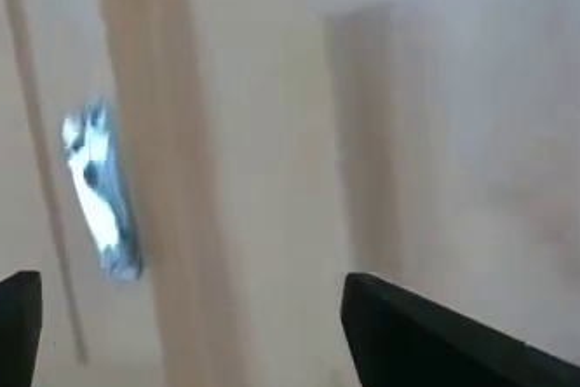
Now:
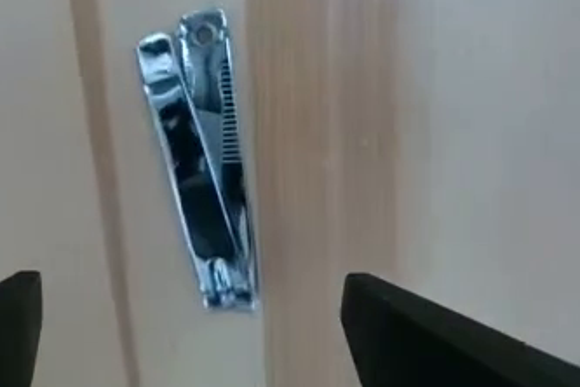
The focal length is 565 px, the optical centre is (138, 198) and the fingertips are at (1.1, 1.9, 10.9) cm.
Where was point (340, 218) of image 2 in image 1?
[184, 212]
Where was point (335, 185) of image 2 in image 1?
[177, 193]
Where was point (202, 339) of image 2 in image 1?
[116, 303]
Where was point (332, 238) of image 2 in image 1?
[180, 224]
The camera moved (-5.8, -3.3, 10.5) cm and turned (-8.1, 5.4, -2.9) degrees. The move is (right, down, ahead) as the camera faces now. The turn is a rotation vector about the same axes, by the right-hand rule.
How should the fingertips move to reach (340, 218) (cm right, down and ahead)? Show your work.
Match in image 1: (184, 212)
Lens distortion: small
With the camera's turn undone = (184, 212) rotated by (8.1, -5.4, 2.9) degrees = (132, 133)
Disparity in x = 132 − 340 = -208 px
Pixels from centre = 132 − 138 = -6 px
Depth = (focal length × move right − pixels from centre × move ahead) ÷ disparity = (565 × (-5.8) − (-6) × 10.5) ÷ (-208) = (-3277 − (-63)) ÷ (-208) = -3214 ÷ (-208) = 15.5 cm
Right of the camera = (x − centre x) × depth ÷ focal length = (340 − 138) × 15.5 ÷ 565 = 5.5 cm
Down from the camera = (y − centre y) × depth ÷ focal length = (218 − 198) × 15.5 ÷ 565 = 0.5 cm
From the fingertips = (right, down, depth) − fingertips = (5.5, 0.5, 15.5) − (1.1, 1.9, 10.9) = (4.4, -1.4, 4.6) cm
Would the fingertips close on that exact spot? no
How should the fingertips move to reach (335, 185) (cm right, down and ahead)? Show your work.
Match in image 1: (177, 193)
Lens distortion: small
With the camera's turn undone = (177, 193) rotated by (8.1, -5.4, 2.9) degrees = (126, 113)
Disparity in x = 126 − 335 = -209 px
Pixels from centre = 126 − 138 = -12 px
Depth = (focal length × move right − pixels from centre × move ahead) ÷ disparity = (565 × (-5.8) − (-12) × 10.5) ÷ (-209) = (-3277 − (-126)) ÷ (-209) = -3151 ÷ (-209) = 15.1 cm
Right of the camera = (x − centre x) × depth ÷ focal length = (335 − 138) × 15.1 ÷ 565 = 5.3 cm
Down from the camera = (y − centre y) × depth ÷ focal length = (185 − 198) × 15.1 ÷ 565 = -0.3 cm
From the fingertips = (right, down, depth) − fingertips = (5.3, -0.3, 15.1) − (1.1, 1.9, 10.9) = (4.2, -2.2, 4.2) cm
Would the fingertips close on that exact spot? no
